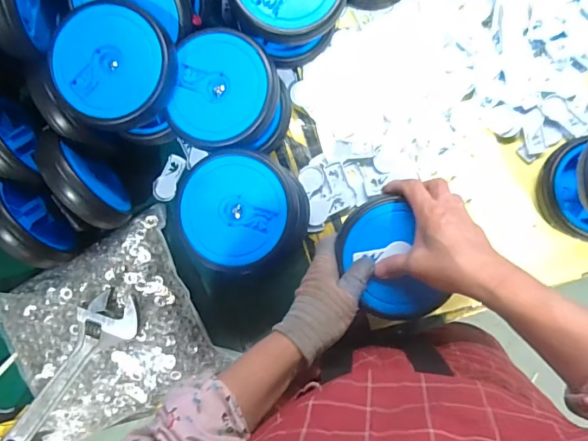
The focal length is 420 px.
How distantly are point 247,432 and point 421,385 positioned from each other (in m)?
0.15

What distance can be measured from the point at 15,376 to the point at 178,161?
1.225ft

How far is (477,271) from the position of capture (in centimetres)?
34.6

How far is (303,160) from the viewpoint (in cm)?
57.2

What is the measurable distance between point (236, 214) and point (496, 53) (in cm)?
39.5

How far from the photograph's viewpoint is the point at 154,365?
523 millimetres

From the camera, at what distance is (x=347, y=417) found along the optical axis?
29.5cm

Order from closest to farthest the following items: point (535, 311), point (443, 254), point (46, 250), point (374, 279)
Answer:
point (535, 311) → point (443, 254) → point (374, 279) → point (46, 250)

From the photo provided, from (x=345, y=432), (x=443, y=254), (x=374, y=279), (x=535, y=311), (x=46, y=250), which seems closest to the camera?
(x=345, y=432)

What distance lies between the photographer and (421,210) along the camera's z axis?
399 mm

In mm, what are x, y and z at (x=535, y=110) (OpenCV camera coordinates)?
(313, -143, 540)

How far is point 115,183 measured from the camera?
55.5 cm

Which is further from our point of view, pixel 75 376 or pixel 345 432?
pixel 75 376

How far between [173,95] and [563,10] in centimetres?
50.4

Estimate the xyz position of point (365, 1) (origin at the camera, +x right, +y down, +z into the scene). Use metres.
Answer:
(0.096, -0.292, 0.563)

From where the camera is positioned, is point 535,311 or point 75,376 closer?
point 535,311

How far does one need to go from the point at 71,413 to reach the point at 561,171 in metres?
0.70

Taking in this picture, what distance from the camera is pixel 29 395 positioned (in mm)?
575

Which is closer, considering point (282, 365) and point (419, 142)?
point (282, 365)

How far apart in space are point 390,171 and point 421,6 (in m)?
0.23

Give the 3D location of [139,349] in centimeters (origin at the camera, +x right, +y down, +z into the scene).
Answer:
(-19.0, 15.8, 51.7)

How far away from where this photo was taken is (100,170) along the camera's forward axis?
53.5cm

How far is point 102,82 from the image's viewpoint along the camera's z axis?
17.87 inches
